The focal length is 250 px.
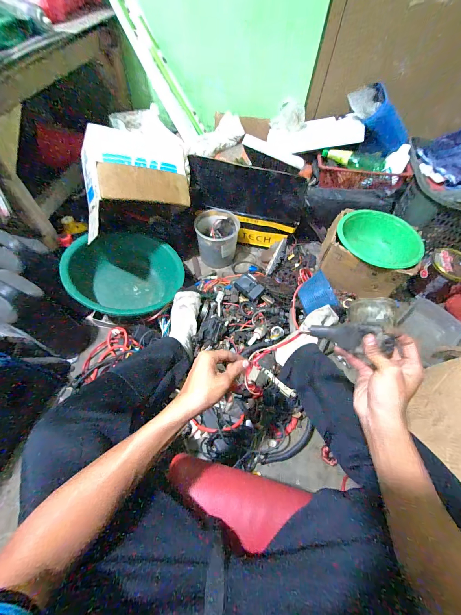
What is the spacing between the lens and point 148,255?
92.1 cm

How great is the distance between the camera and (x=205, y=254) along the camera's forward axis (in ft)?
3.207

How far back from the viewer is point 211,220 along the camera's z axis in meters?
0.947

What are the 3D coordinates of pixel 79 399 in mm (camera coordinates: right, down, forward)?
(-455, 277, 751)

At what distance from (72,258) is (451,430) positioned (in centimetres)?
108.0

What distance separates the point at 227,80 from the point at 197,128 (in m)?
0.190

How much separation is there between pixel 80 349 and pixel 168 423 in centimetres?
63.8

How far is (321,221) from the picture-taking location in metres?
1.011

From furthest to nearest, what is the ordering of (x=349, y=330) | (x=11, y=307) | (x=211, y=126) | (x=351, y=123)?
1. (x=211, y=126)
2. (x=351, y=123)
3. (x=11, y=307)
4. (x=349, y=330)

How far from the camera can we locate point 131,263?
898 mm

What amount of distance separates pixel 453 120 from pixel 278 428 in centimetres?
126.4

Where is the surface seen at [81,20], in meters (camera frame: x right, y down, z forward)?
(-0.423, -0.814, 0.706)

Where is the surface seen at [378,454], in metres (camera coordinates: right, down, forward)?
(0.195, 0.192, 0.326)

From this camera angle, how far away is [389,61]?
2.799 feet

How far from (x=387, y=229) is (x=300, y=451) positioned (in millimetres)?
770

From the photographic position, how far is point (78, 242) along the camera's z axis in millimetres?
768

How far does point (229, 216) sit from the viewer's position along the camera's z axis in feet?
3.130

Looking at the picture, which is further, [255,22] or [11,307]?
[255,22]

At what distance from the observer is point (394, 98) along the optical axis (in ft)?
3.055

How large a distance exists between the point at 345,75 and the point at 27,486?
64.23 inches

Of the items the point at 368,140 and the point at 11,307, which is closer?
the point at 11,307

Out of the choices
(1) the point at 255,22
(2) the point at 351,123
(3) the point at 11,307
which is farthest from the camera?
(2) the point at 351,123

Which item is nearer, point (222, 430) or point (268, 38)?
point (222, 430)
